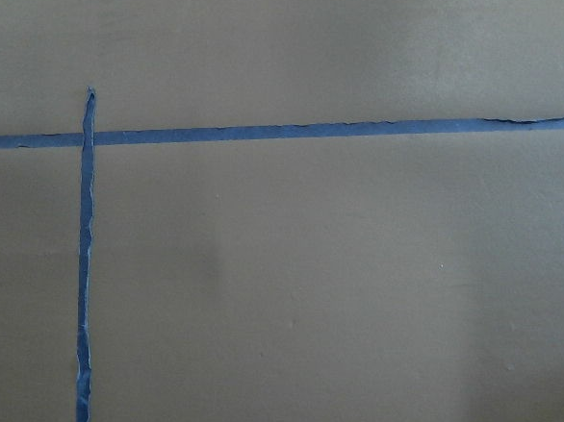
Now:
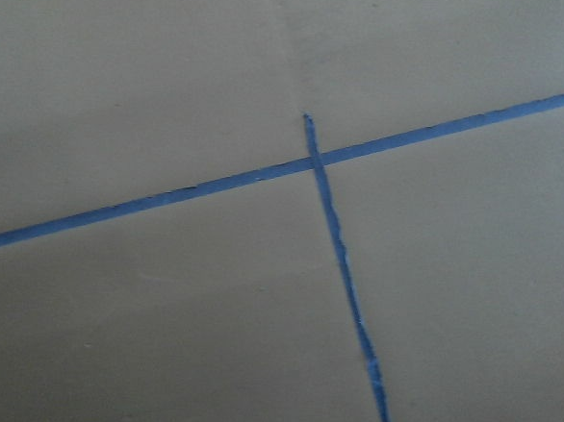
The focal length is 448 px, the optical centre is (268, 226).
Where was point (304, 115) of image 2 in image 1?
[88, 89]
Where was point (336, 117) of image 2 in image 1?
[121, 98]
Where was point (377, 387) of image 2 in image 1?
[82, 406]
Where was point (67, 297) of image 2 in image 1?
out of view
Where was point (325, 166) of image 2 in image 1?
[95, 146]
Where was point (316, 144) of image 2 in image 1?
[92, 121]
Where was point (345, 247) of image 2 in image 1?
[91, 237]
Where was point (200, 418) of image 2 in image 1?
out of view
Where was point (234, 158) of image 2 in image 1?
[2, 117]
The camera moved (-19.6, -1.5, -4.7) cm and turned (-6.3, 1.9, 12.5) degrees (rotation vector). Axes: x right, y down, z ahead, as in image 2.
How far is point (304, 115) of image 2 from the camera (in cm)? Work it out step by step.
In image 1: (88, 89)
Lens distortion: small
Corrected for the turn = (88, 89) rotated by (6.3, -1.9, -12.5) degrees = (31, 78)
Disparity in x = 31 − 304 = -273 px
Pixels from centre = 31 − 268 = -237 px
Depth = (focal length × move right − pixels from centre × move ahead) ÷ disparity = (448 × (-19.6) − (-237) × (-4.7)) ÷ (-273) = (-8780.8 − 1113.9) ÷ (-273) = -9894.7 ÷ (-273) = 36.2 cm
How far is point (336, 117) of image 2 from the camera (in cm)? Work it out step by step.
In image 1: (121, 98)
Lens distortion: small
Corrected for the turn = (121, 98) rotated by (6.3, -1.9, -12.5) degrees = (68, 80)
Disparity in x = 68 − 336 = -268 px
Pixels from centre = 68 − 268 = -200 px
Depth = (focal length × move right − pixels from centre × move ahead) ÷ disparity = (448 × (-19.6) − (-200) × (-4.7)) ÷ (-268) = (-8780.8 − 940) ÷ (-268) = -9720.8 ÷ (-268) = 36.3 cm
